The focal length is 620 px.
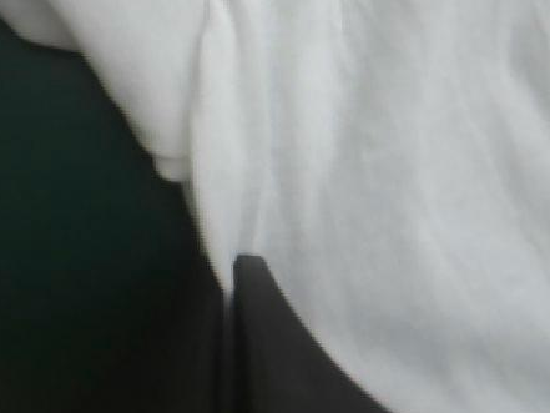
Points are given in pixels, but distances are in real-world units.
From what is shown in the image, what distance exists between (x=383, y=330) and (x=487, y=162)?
3.9 cm

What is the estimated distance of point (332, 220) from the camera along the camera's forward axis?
0.118m

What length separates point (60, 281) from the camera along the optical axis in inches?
4.41

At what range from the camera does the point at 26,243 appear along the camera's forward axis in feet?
0.360

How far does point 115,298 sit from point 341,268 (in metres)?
0.042

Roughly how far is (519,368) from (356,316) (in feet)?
0.124

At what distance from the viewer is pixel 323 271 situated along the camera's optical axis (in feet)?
0.390

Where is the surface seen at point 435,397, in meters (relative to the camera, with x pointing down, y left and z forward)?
(0.037, -0.031, 0.131)

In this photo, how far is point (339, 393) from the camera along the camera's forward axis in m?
0.077

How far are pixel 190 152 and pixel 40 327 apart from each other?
0.042m

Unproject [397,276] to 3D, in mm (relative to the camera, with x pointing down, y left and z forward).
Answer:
(13, -23, 122)

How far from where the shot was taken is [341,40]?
116 mm

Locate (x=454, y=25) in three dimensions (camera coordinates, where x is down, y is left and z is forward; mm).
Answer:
(-36, -35, 122)

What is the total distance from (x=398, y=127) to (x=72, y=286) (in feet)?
0.222

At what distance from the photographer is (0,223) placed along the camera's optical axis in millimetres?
108

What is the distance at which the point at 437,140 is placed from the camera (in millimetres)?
124

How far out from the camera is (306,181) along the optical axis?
0.380ft
